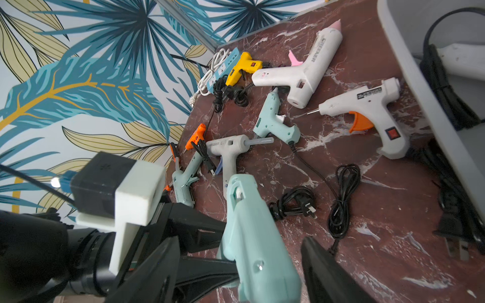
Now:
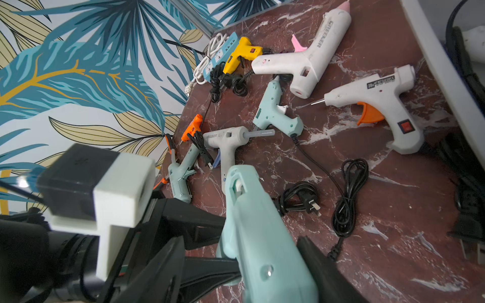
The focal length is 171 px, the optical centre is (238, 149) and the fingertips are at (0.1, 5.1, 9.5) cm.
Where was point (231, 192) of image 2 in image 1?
[231, 198]
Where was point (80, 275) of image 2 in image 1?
[93, 270]
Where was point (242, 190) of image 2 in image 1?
[241, 196]
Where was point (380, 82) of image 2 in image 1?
[369, 93]
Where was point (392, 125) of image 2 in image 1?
[380, 133]
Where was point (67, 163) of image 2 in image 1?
[94, 168]
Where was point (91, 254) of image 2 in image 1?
[104, 251]
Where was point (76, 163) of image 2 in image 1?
[101, 168]
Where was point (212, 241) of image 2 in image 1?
[213, 244]
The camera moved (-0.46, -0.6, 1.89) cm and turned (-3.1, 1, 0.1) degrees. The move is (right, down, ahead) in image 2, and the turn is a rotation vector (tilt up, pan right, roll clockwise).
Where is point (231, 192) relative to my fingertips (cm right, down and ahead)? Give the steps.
Match in image 1: (231, 198)
Lens distortion: small, but non-square pixels can throw off triangulation
Estimated depth ≈ 13.5 cm
Right of the camera ≈ -0.6 cm
Down from the camera ≈ 3.2 cm
Offset = (right, down, depth) − fingertips = (-0.6, 3.2, 13.5) − (0.1, 5.1, 9.5) = (-0.7, -1.9, 4.0) cm
Would closing now pinch that exact spot? no
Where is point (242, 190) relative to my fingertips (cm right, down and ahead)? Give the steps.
Match in image 1: (241, 196)
Lens distortion: small, but non-square pixels can throw off triangulation
Estimated depth ≈ 12.1 cm
Right of the camera ≈ 0.3 cm
Down from the camera ≈ 2.7 cm
Offset = (right, down, depth) − fingertips = (0.3, 2.7, 12.1) − (0.1, 5.1, 9.5) = (0.2, -2.4, 2.6) cm
Would closing now pinch that exact spot? no
